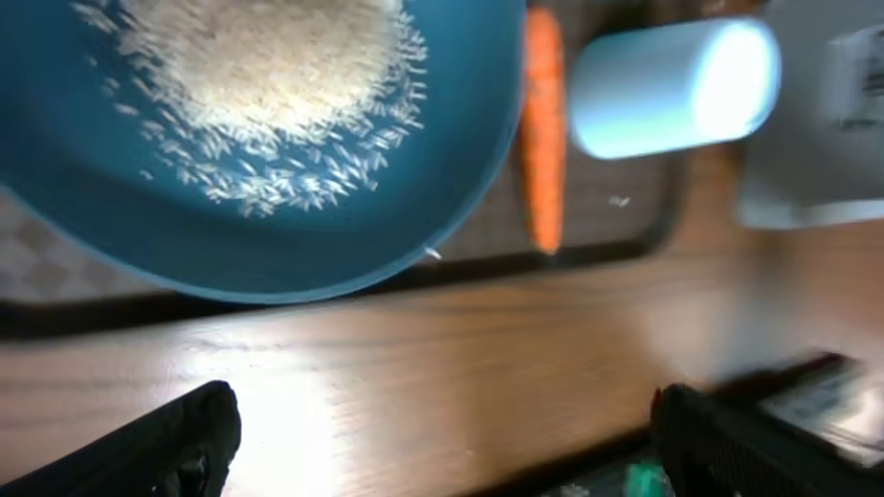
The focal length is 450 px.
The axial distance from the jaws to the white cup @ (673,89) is 16.1 cm.
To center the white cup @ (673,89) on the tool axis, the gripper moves 11.2 cm to the right and 4.7 cm up.
